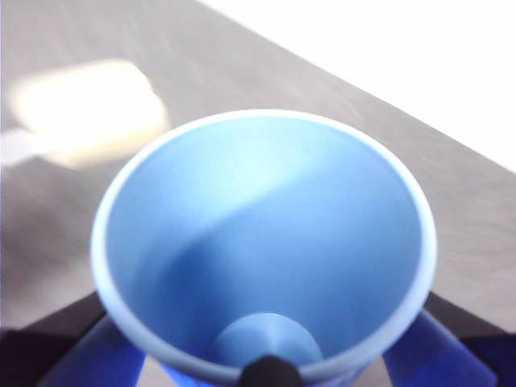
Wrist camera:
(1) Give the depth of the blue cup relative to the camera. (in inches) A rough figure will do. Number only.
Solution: 5
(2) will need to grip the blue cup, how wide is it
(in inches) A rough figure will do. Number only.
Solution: 3
